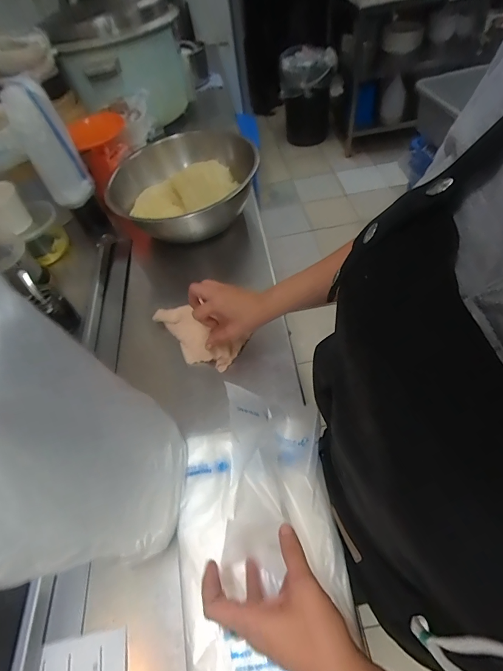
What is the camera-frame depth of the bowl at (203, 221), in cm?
76.5
